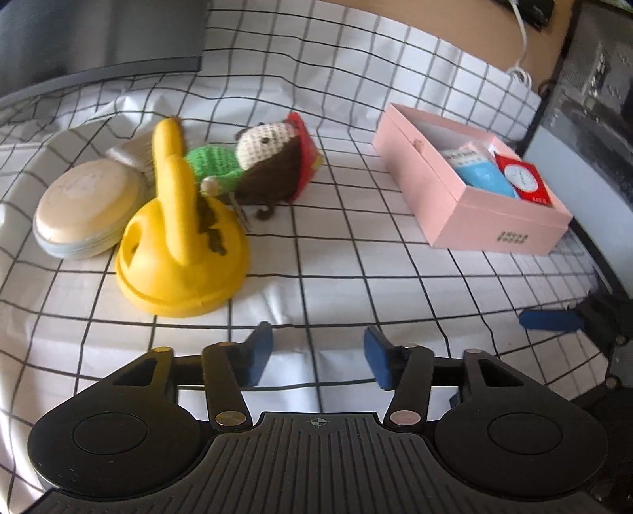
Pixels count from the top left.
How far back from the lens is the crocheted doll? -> Roughly 206 mm.
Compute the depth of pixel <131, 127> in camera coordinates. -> Roughly 274 mm.
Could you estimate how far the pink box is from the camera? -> Roughly 225 mm.
